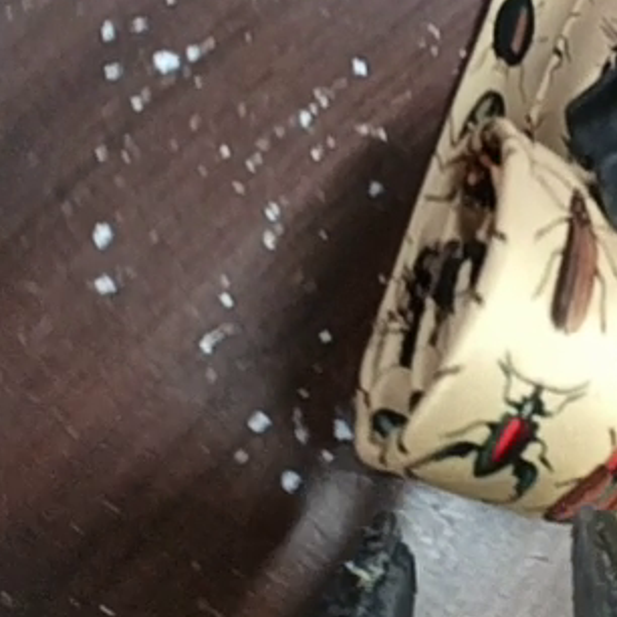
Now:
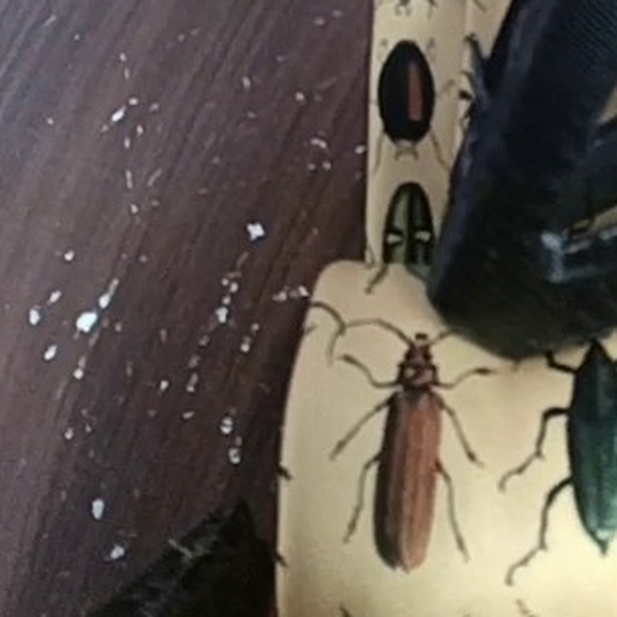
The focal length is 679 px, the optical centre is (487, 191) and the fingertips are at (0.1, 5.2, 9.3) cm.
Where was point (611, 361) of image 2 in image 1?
out of view
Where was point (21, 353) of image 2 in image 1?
[77, 56]
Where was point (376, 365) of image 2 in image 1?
[558, 194]
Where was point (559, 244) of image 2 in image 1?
out of view
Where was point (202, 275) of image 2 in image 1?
[298, 77]
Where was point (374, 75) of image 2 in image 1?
[496, 2]
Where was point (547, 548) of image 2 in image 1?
out of view
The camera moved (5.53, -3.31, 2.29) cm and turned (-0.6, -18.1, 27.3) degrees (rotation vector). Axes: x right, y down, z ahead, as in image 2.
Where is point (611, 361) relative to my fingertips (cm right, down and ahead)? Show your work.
Same point in image 1: out of view, so can't triangulate
Depth ≈ 7.6 cm
Right of the camera = (x − centre x) × depth / focal length = (611 − 487) × 7.6 / 679 = 1.4 cm
Down from the camera = (y − centre y) × depth / focal length = (361 − 191) × 7.6 / 679 = 1.9 cm
Offset = (right, down, depth) − fingertips = (1.4, 1.9, 7.6) − (0.1, 5.2, 9.3) = (1.3, -3.3, -1.7) cm
Between the fingers? no
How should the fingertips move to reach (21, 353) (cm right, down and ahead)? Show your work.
Same point in image 1: (77, 56)
Lens distortion: too large to triangulate
Depth ≈ 12.5 cm
Right of the camera ≈ -10.5 cm
Down from the camera ≈ 3.7 cm
Offset = (right, down, depth) − fingertips = (-10.5, 3.7, 12.5) − (0.1, 5.2, 9.3) = (-10.6, -1.5, 3.2) cm
Between the fingers? no
